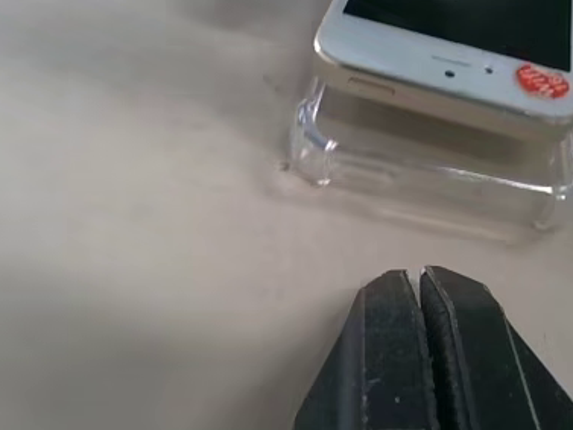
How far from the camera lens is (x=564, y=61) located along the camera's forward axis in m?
0.12

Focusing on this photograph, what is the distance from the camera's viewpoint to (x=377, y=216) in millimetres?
113

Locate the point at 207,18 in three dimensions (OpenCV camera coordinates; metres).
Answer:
(-0.017, -0.044, 0.143)

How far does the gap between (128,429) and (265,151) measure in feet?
0.19

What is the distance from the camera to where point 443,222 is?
0.11 m

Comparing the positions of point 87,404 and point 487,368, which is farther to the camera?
point 87,404

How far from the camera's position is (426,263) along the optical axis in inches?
4.21

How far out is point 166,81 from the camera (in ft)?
0.43

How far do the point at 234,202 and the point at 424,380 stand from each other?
0.193ft

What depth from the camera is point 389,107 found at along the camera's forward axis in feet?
0.39

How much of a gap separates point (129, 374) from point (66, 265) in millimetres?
23

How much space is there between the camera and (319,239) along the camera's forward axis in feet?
0.36

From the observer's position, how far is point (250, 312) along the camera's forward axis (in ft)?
0.33

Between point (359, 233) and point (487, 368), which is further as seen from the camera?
point (359, 233)

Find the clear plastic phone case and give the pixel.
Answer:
(435, 180)

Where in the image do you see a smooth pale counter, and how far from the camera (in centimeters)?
[70,205], 11.1 centimeters

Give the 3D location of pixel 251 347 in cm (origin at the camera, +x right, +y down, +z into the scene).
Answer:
(-0.5, 2.1, 9.5)

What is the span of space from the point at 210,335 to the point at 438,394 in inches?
1.71

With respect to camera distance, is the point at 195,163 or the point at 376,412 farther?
the point at 195,163
